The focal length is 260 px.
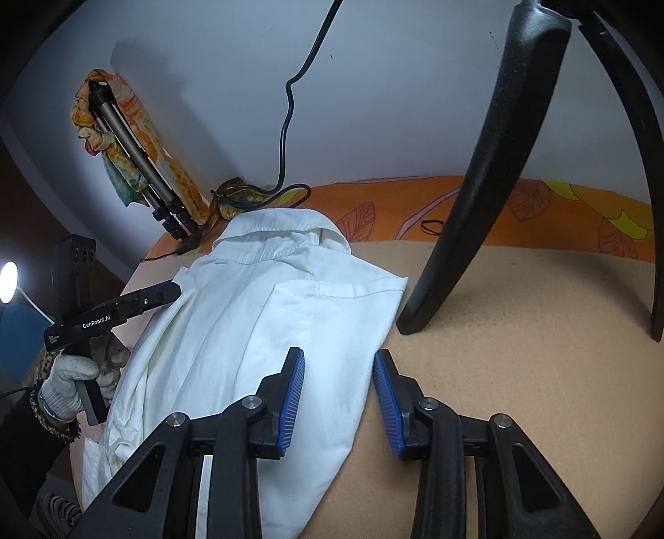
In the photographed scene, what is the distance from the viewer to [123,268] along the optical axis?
124.5cm

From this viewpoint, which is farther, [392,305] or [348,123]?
[348,123]

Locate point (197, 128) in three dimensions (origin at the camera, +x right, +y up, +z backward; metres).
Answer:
(-0.158, 0.183, -0.221)

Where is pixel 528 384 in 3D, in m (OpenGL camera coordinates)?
(0.089, -0.045, -0.086)

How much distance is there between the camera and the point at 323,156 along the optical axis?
0.759ft

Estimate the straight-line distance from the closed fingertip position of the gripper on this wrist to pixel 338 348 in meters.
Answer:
0.005

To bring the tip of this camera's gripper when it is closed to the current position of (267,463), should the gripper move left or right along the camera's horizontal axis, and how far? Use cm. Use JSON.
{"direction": "left", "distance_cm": 3.4}

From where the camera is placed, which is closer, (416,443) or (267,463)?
(416,443)

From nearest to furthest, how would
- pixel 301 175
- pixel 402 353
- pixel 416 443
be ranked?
pixel 416 443
pixel 402 353
pixel 301 175

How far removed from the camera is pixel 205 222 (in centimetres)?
31.8

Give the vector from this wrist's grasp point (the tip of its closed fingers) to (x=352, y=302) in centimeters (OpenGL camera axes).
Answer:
(0.9, 2.8, -1.6)

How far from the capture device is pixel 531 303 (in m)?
0.107

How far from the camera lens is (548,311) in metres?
0.100

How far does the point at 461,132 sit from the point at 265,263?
0.190m

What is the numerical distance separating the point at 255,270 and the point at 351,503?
0.534ft

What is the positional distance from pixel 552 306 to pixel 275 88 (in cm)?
26.2

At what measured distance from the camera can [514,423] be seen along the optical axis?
58mm

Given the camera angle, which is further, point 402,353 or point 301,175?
point 301,175

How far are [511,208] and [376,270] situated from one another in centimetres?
11.7

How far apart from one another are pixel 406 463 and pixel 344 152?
246 mm

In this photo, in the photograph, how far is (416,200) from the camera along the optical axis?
189 mm

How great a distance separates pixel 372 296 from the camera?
0.468 feet

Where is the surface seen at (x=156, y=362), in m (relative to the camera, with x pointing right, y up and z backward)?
(-0.163, -0.069, -0.184)

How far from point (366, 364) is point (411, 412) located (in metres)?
0.050

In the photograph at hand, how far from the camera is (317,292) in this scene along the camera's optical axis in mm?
151

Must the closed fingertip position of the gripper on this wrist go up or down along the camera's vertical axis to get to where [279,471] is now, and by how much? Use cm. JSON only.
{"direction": "down", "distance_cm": 5.2}

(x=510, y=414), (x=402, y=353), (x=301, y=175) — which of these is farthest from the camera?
(x=301, y=175)
